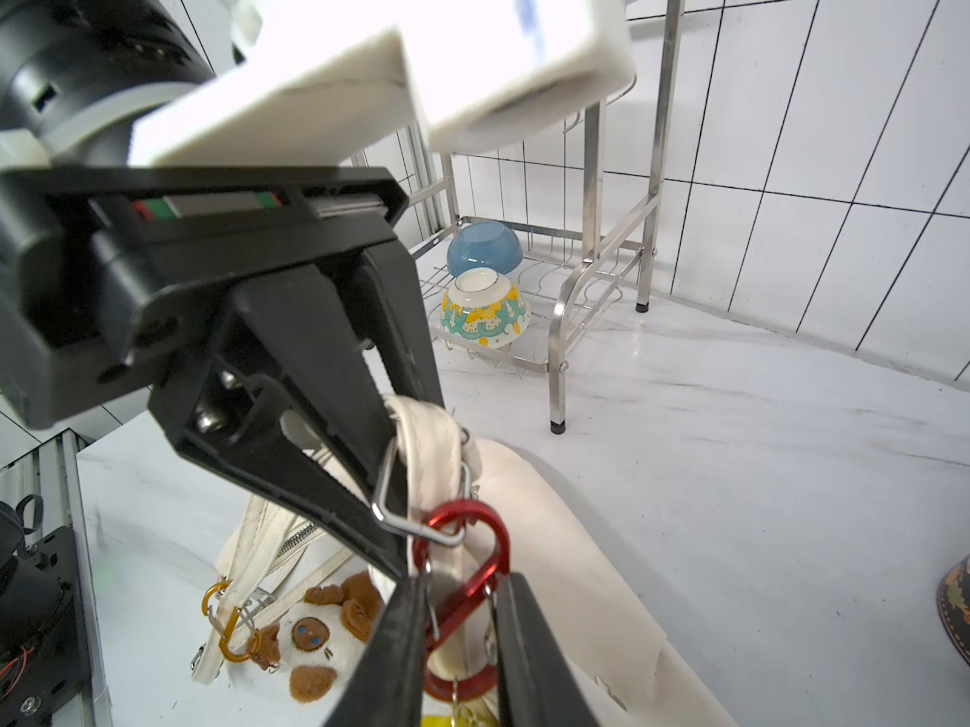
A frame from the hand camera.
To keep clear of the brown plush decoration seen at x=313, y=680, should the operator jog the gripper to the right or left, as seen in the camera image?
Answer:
right
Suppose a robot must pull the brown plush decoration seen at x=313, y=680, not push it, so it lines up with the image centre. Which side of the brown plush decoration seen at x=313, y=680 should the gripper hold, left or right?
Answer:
right
